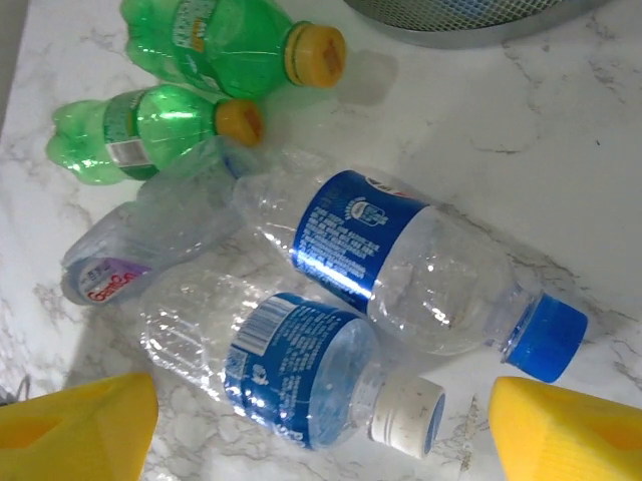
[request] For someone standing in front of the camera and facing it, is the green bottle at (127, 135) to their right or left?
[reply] Right
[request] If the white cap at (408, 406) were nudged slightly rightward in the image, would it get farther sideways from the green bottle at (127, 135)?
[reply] Yes
